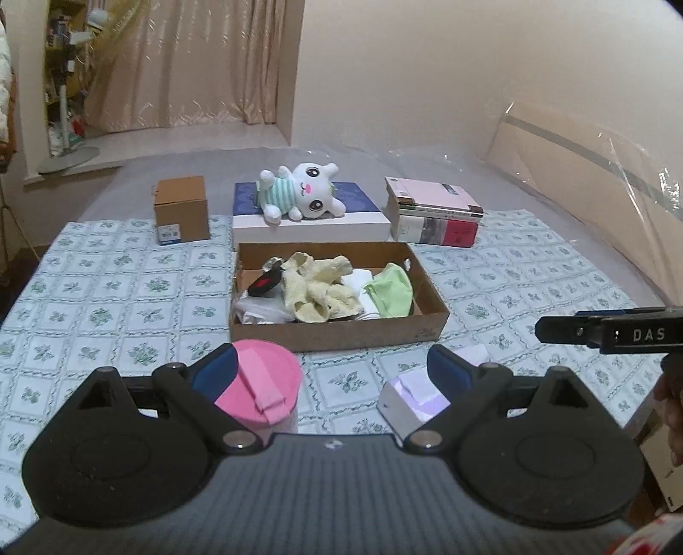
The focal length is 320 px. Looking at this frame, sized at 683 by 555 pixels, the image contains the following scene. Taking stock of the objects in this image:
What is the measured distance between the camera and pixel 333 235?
2.305ft

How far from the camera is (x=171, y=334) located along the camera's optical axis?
454mm

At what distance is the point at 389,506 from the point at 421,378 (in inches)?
13.67

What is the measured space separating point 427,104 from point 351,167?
0.690 metres

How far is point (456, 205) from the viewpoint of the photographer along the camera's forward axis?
76.0 centimetres

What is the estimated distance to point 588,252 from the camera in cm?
91.6

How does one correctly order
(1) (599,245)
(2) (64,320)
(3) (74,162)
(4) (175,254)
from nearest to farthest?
1. (2) (64,320)
2. (4) (175,254)
3. (1) (599,245)
4. (3) (74,162)

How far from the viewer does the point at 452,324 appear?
0.548m

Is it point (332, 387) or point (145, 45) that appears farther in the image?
point (145, 45)

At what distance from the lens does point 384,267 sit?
2.184 ft

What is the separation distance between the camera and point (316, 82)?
128.5cm

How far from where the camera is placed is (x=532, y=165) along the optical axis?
1.433 meters

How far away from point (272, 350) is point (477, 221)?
2.184ft

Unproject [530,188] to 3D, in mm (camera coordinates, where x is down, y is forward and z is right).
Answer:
(-435, 1421, 1051)

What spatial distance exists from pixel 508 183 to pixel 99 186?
2063mm

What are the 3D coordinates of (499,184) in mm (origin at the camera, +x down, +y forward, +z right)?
(-419, 1370, 817)

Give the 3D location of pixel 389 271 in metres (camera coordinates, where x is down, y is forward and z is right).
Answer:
(0.003, 0.580, 0.105)

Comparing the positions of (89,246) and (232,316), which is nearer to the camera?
(232,316)

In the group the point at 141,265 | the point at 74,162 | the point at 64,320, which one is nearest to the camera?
the point at 64,320

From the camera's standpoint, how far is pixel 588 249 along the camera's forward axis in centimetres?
93.1

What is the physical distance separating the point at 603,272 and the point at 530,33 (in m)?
1.532

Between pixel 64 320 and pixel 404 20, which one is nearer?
pixel 64 320

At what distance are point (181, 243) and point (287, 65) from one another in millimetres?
1263
